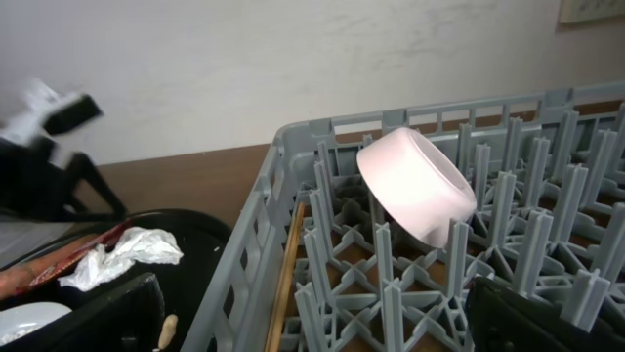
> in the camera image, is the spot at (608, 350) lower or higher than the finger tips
Lower.
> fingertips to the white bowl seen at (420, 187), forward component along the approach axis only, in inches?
6.2in.
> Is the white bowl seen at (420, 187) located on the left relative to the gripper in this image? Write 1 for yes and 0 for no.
0
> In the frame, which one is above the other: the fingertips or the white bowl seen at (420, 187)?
The white bowl seen at (420, 187).
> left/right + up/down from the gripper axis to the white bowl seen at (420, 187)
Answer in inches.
3.5in right, then 1.7in down.
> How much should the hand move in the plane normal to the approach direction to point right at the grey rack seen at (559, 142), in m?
0.295m right, then 0.048m down.
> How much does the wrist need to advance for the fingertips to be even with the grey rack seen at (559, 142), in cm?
28.7cm.
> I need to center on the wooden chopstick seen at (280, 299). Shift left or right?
Left.
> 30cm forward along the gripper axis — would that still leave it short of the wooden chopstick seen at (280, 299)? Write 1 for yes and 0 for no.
0
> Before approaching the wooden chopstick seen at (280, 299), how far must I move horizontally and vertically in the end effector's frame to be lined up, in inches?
1.0in left, then 5.4in down.
